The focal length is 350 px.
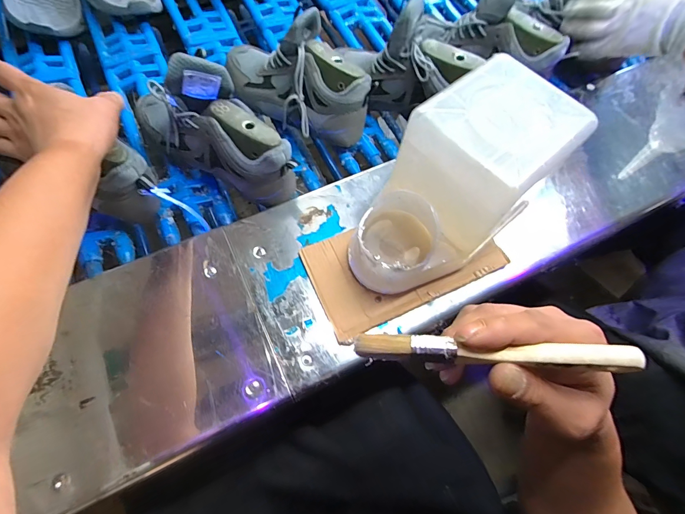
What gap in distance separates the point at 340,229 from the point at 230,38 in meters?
0.456

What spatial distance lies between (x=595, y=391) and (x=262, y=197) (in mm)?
398

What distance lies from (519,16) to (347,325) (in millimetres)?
527

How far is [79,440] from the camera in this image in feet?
1.152

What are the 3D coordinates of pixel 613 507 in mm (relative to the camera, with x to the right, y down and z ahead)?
(235, 217, 299)

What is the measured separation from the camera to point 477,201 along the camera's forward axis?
34.0cm

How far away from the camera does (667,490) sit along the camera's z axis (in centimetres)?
52.4

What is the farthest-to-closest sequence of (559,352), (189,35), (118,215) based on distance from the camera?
(189,35)
(118,215)
(559,352)

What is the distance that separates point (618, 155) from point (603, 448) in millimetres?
458

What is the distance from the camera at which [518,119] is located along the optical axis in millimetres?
356

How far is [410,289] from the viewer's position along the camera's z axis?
42.1 centimetres

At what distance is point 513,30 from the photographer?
1.701 ft

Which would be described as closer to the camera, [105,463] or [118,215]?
[105,463]

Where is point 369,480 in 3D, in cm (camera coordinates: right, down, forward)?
(3.6, 29.6, 45.8)

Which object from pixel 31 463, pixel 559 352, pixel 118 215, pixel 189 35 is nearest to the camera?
pixel 559 352

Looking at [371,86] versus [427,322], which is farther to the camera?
[371,86]

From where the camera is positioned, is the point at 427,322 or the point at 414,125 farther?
the point at 427,322

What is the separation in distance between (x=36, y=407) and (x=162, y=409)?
0.155 m

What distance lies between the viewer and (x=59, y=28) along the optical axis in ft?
1.941

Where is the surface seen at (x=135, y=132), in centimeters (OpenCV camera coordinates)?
(-32.4, -19.5, 54.2)

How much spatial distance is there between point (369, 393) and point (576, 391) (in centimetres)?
35.1

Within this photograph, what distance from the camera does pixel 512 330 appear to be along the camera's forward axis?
0.205m

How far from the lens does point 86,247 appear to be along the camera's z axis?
451 mm
